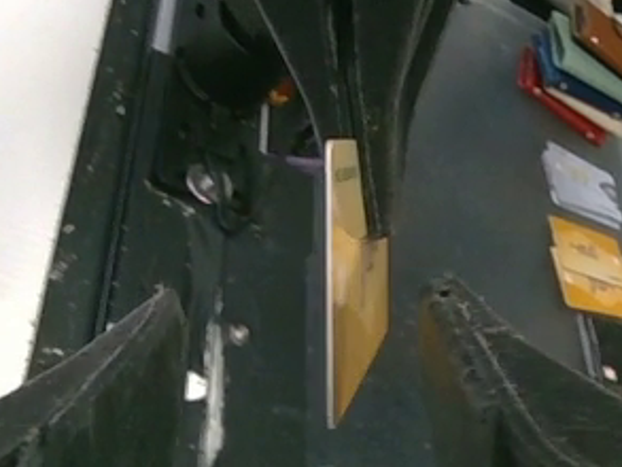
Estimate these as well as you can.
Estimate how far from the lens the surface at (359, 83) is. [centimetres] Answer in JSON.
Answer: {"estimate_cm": 16.7}
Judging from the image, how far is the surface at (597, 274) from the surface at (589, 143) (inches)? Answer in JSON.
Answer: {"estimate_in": 6.7}
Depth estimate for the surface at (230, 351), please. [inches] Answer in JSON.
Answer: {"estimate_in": 18.7}
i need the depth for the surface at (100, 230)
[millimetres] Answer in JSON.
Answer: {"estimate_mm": 465}
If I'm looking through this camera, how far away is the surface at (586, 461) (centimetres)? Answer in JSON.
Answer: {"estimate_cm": 6.8}
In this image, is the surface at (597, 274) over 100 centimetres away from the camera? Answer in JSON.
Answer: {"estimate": false}
